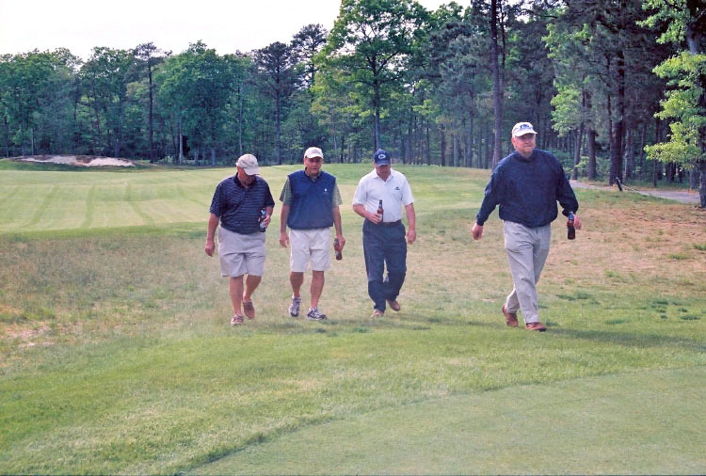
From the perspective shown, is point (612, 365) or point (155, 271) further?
point (155, 271)

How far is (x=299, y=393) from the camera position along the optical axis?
573cm

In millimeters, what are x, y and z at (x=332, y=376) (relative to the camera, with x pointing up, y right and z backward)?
(-1158, -169, -6215)

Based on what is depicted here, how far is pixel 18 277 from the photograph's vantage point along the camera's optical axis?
43.6 ft

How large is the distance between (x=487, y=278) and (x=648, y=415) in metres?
9.69

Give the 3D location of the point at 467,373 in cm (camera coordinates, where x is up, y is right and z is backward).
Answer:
(-112, 94, -615)

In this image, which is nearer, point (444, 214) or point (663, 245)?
point (663, 245)

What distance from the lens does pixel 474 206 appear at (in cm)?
2811

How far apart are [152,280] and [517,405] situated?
9.76 metres

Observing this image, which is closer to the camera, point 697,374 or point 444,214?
point 697,374

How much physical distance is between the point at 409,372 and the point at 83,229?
17.3 metres

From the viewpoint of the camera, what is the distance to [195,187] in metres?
38.9

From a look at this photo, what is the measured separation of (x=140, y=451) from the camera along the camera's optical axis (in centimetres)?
466

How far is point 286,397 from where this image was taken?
5.64 metres

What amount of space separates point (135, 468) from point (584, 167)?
61341 mm

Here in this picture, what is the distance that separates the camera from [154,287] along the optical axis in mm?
13133

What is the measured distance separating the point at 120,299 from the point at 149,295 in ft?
1.67

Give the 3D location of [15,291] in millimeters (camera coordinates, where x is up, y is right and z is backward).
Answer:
(-866, -5496, -12133)

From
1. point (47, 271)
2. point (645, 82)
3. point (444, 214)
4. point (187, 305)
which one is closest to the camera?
point (187, 305)

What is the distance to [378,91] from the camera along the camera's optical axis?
6181 centimetres

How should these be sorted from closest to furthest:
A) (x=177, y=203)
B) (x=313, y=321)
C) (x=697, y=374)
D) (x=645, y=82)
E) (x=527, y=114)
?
(x=697, y=374) → (x=313, y=321) → (x=177, y=203) → (x=645, y=82) → (x=527, y=114)

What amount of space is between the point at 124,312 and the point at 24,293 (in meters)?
2.20

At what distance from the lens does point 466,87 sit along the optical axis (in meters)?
71.0
